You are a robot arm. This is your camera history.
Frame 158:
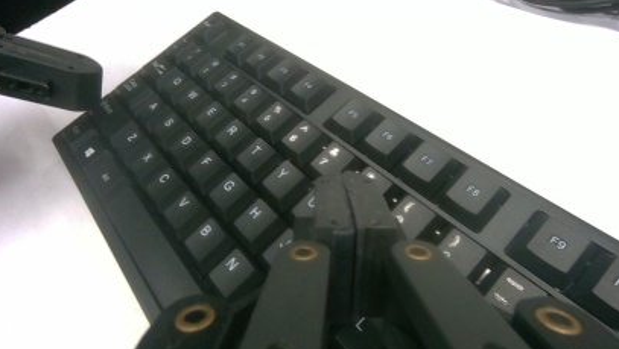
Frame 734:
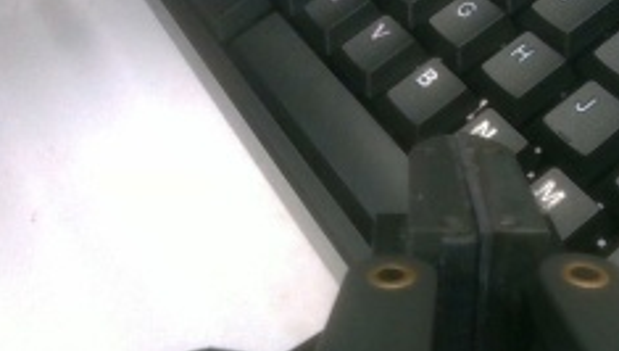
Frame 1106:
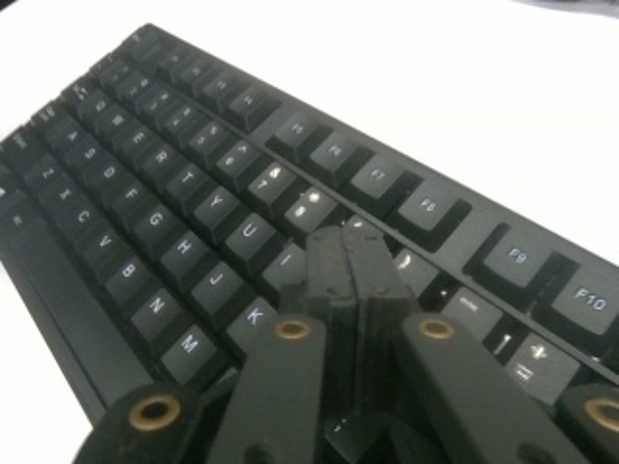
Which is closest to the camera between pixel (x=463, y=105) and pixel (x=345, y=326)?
pixel (x=345, y=326)

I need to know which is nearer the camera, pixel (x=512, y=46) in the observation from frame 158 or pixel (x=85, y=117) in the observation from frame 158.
pixel (x=512, y=46) in the observation from frame 158

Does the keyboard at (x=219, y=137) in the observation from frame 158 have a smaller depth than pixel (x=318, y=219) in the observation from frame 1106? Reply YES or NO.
NO

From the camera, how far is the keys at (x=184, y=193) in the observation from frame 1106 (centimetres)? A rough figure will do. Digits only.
15

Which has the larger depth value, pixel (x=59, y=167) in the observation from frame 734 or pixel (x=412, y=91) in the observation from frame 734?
pixel (x=59, y=167) in the observation from frame 734

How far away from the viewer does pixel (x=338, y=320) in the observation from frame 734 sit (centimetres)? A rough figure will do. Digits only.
6

